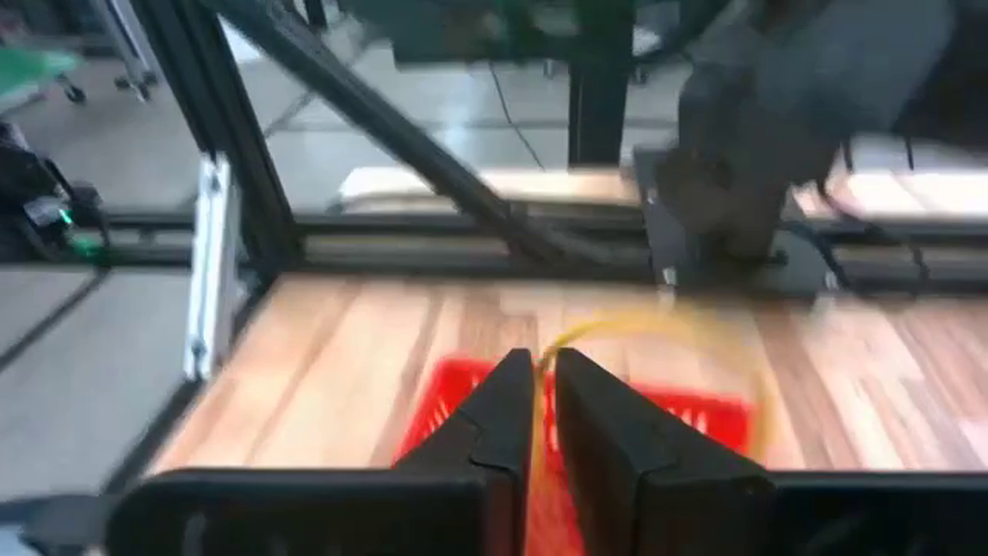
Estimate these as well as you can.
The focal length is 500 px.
Operator: If we only count the gripper's forward direction, how far is the red basket located at (x=718, y=416) from the fingertips?
Robot: 97 mm
Operator: The gripper must shift which way to line up with the red basket located at (x=718, y=416), left or right?
Robot: right
Operator: Looking at this wrist-camera photo, should the end effector go up or down to be pointed right at the red basket located at (x=718, y=416)?
Robot: down
